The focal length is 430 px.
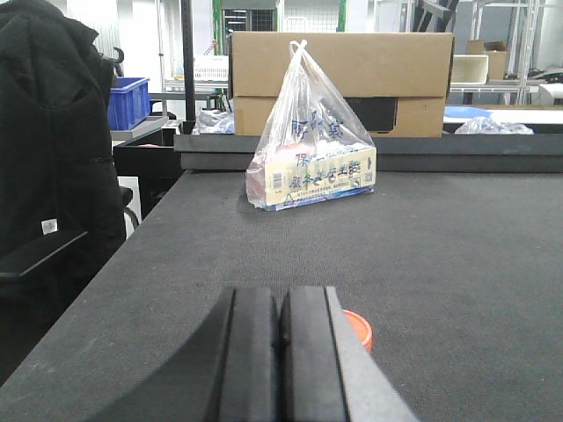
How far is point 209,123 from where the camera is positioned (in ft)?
4.59

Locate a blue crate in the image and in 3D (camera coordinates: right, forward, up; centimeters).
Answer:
[128,98], at (-46.1, 141.8, 30.3)

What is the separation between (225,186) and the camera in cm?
82.0

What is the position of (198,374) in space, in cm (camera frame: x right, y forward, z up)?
(-1.3, 7.6, -3.2)

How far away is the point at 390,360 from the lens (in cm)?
34.8

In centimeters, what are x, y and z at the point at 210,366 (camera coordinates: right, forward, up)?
(-1.1, 7.9, -3.2)

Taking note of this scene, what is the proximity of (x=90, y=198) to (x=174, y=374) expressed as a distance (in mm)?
940

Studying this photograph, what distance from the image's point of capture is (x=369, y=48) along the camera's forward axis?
0.86m

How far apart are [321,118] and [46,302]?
2.224ft

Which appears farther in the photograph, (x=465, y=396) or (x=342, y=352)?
(x=465, y=396)

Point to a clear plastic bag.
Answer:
(313, 149)

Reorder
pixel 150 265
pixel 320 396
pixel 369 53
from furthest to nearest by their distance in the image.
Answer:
1. pixel 369 53
2. pixel 150 265
3. pixel 320 396

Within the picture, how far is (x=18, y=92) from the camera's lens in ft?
2.88

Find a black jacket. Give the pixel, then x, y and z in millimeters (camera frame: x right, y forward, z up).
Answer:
(54, 131), at (-444, 896, 122)

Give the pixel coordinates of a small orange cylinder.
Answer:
(360, 327)

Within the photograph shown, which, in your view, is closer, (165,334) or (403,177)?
(165,334)

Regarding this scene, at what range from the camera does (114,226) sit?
3.254ft

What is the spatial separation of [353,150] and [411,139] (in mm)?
216

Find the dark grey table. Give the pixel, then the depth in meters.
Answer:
(458,254), 0.536 meters

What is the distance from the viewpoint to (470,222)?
640 mm

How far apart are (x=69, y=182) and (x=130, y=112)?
571mm

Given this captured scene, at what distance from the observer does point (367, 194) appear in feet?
2.50
